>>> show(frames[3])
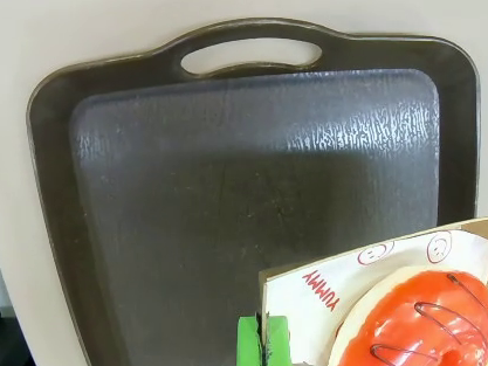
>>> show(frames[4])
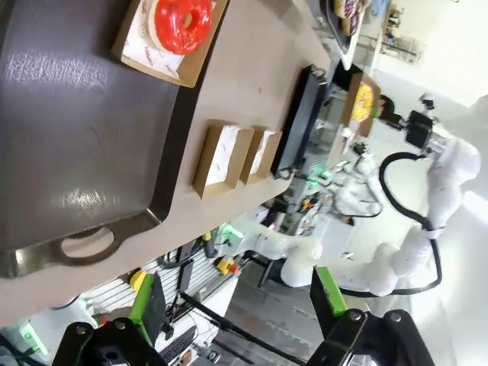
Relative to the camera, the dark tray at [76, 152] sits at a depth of 262 millimetres.
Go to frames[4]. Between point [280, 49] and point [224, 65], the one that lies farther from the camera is point [280, 49].
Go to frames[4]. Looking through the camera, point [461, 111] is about 3375 millimetres away.
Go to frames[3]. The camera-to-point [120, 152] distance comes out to 273 millimetres.
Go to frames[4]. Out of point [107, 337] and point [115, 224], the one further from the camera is point [115, 224].
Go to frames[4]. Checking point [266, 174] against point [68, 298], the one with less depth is point [68, 298].
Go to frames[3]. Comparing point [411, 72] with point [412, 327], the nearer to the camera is point [412, 327].
